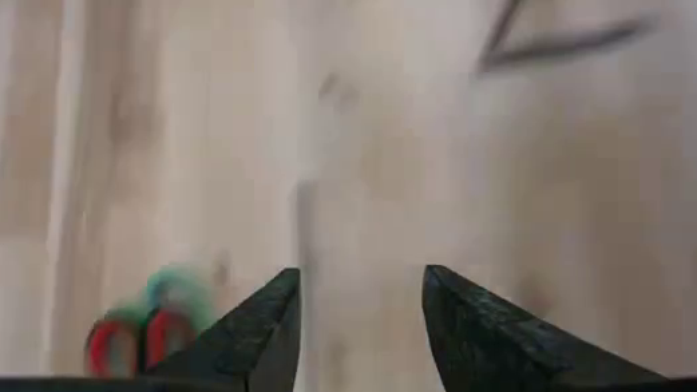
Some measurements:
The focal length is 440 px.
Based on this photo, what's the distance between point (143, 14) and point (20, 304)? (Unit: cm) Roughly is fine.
23
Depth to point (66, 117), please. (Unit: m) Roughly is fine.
0.30
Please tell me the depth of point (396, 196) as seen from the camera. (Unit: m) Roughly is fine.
0.27
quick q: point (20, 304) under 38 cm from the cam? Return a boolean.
True
